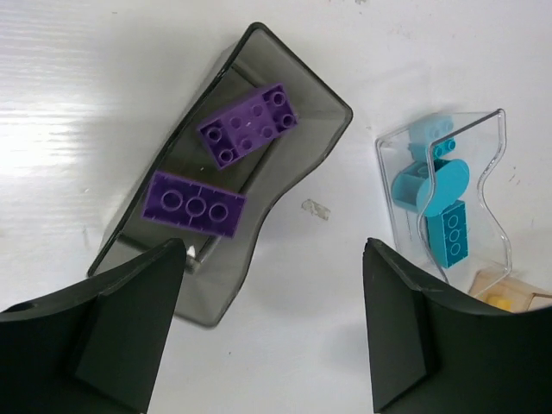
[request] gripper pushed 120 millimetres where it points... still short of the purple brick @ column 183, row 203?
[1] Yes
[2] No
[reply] 2
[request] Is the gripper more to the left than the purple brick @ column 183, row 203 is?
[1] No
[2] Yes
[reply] 1
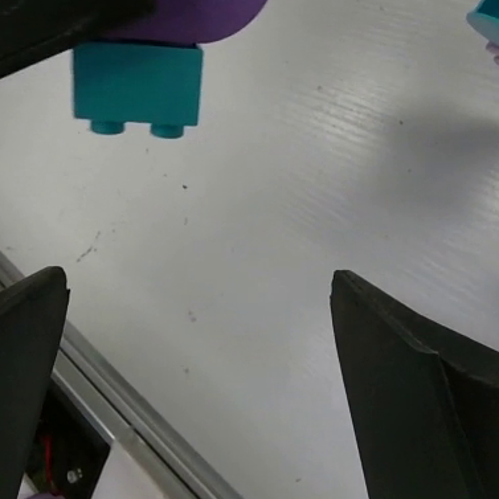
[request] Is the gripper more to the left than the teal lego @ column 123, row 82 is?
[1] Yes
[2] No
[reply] 2
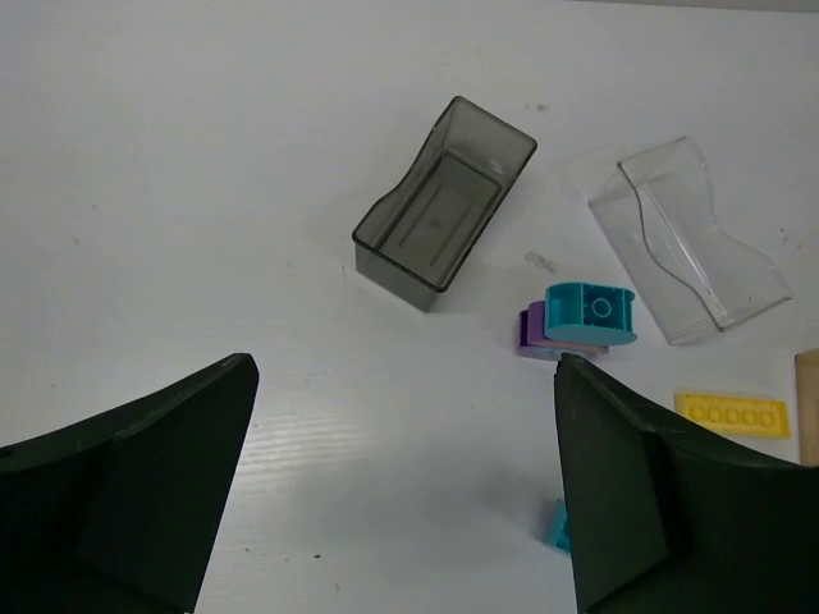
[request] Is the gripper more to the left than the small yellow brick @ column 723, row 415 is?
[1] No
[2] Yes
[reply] 2
